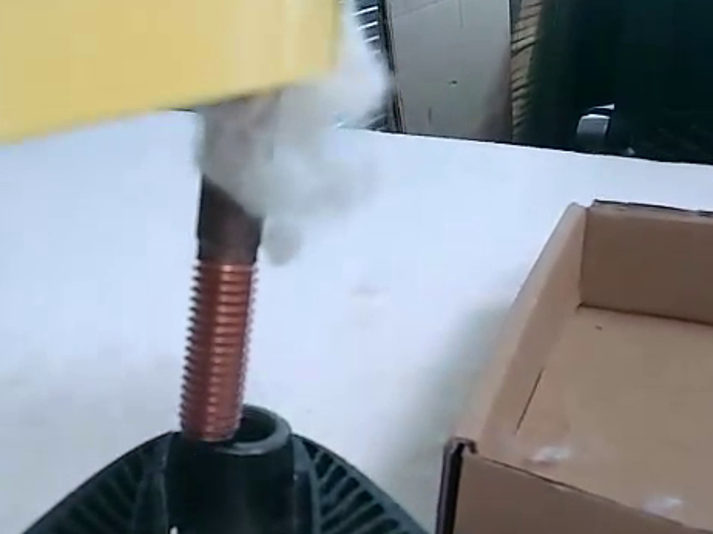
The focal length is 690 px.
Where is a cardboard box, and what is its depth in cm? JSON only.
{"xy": [573, 408], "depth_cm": 22.8}
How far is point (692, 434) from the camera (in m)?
0.21
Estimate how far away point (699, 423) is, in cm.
21.6
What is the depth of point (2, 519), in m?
0.21
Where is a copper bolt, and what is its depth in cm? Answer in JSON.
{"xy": [230, 235], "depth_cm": 10.3}
